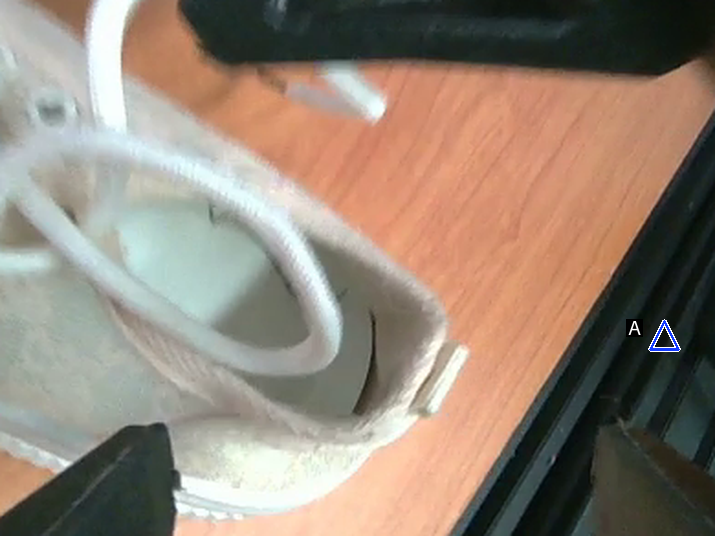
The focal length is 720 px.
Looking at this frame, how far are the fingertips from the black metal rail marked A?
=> 0.249 meters
